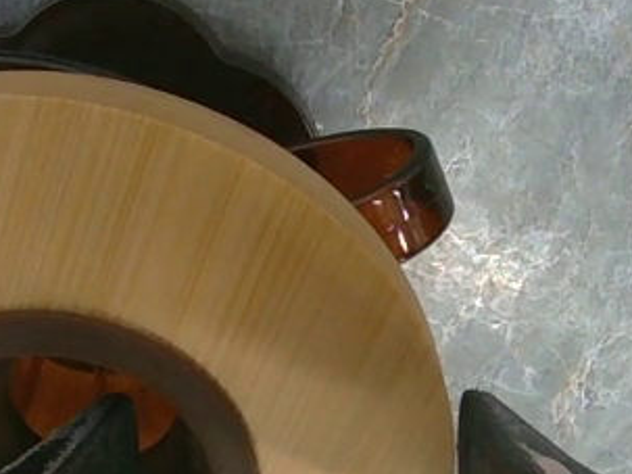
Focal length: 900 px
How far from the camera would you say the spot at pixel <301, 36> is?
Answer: 202 mm
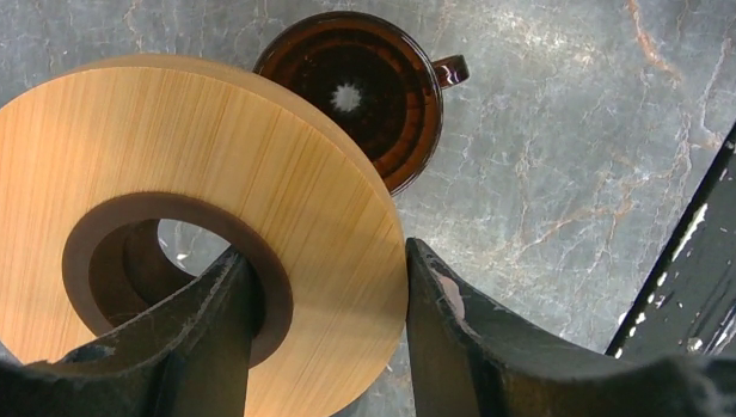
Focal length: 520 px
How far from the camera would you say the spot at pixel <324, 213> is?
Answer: 121 mm
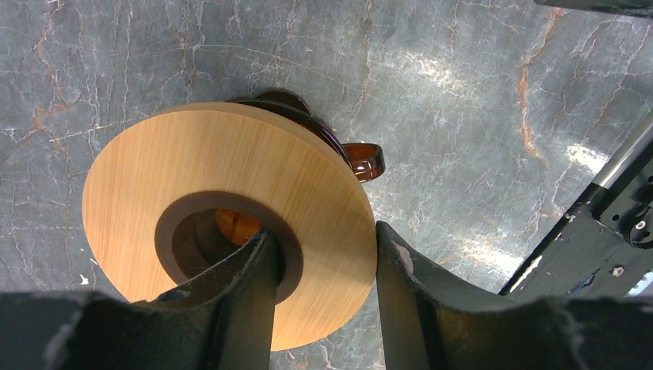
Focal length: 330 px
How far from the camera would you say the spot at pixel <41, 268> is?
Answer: 272 mm
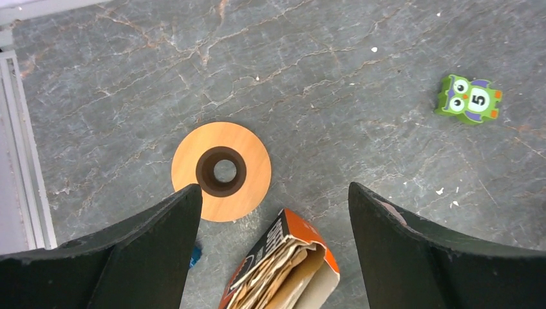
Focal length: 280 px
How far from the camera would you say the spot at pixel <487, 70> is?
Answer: 362 mm
